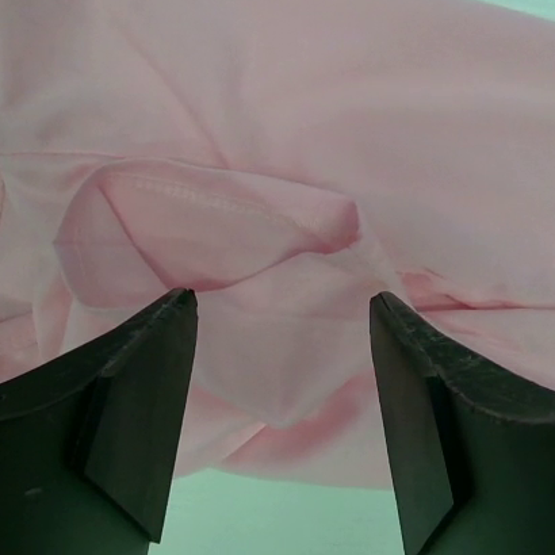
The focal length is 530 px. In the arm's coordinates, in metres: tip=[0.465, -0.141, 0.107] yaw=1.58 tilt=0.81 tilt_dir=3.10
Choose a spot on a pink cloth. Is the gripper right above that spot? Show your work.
Pink cloth: at (278, 131)
Going straight down, the gripper lands at: (282, 263)
Error right in the image ≈ 0.000 m
Error up in the image ≈ 0.057 m
Image right, in the arm's axes = (cos(yaw), sin(yaw)) = (cos(1.58), sin(1.58)) = (-0.009, 1.000)
Image up, in the arm's axes = (-sin(yaw), cos(yaw)) = (-1.000, -0.009)
Move = error right * image right + error up * image up = 0.000 * (-0.009, 1.000) + 0.057 * (-1.000, -0.009) = (-0.057, -0.001) m
Goal = tip + move = (0.465, -0.141) + (-0.057, -0.001) = (0.408, -0.142) m
Length of the move = sqrt((-0.057)^2 + (-0.001)^2) = 0.057 m
Lined up (within 0.02 m)? 0.057 >= 0.02, so no
